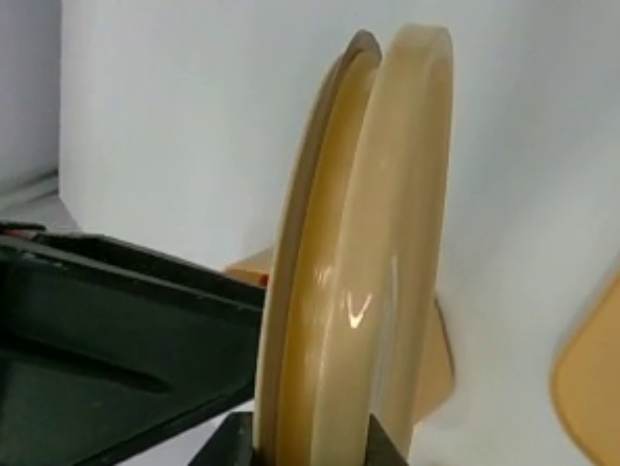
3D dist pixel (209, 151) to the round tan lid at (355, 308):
20 inches
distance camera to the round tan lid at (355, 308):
4 inches
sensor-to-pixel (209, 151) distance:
24 inches
